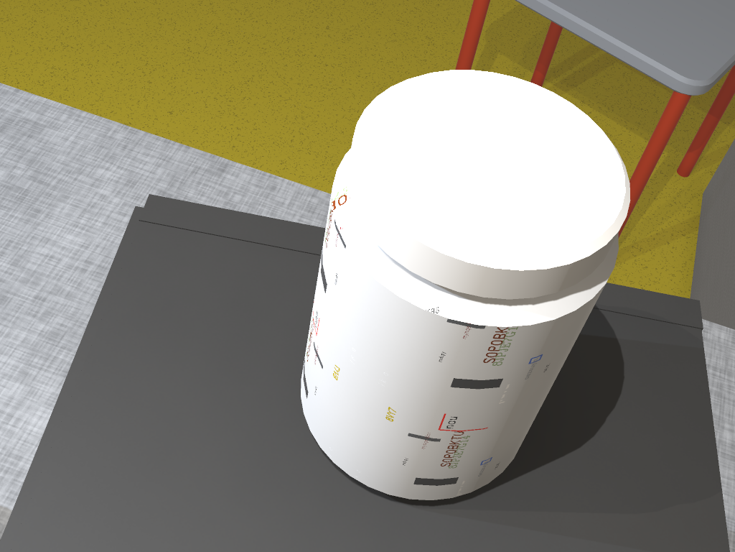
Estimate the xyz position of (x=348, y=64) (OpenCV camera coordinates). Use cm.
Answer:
(-4.2, -46.5, 210.8)

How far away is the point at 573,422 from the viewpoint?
343 mm

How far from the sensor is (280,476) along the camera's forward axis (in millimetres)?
313

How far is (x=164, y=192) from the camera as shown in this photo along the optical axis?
75.8 centimetres

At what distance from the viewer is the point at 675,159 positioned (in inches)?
81.08

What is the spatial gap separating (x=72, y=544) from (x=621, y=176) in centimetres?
19.2

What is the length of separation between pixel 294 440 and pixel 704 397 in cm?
15.5

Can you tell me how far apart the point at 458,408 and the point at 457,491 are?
0.174ft

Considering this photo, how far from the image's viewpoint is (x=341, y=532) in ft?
0.995

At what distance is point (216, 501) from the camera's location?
304 mm

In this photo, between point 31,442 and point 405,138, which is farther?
point 31,442

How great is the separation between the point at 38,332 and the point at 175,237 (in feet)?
1.081

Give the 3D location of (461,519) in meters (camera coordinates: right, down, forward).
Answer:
(0.031, 0.079, 0.312)

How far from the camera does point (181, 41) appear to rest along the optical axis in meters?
2.076

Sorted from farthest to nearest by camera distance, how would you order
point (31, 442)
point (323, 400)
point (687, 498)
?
point (31, 442)
point (687, 498)
point (323, 400)

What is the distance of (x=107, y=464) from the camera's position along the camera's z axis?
307mm

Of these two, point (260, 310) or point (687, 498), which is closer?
point (687, 498)

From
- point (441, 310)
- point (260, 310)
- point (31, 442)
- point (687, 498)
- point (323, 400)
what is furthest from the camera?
point (31, 442)

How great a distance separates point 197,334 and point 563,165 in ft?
0.509

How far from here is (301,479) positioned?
313mm

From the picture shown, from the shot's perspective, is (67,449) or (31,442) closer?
(67,449)

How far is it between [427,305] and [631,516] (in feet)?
0.441

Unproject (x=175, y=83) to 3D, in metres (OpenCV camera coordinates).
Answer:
(-0.398, -0.400, 1.987)
